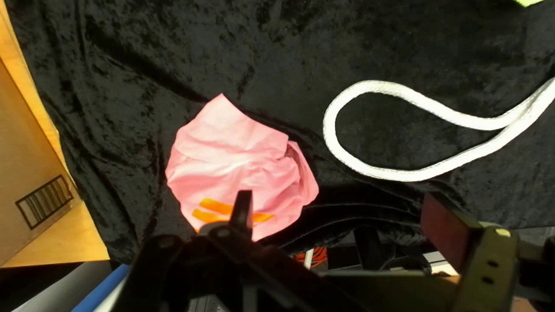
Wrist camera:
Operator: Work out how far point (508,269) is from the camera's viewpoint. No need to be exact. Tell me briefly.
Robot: About 9 centimetres.
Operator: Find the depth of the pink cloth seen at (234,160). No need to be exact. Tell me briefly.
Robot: Depth: 34 centimetres.
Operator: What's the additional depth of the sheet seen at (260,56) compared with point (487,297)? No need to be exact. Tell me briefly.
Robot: That's about 28 centimetres.
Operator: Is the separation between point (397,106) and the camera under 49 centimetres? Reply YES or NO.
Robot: YES
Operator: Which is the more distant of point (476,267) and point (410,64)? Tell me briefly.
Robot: Looks like point (410,64).
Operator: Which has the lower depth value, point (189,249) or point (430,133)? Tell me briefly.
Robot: I'd say point (189,249).
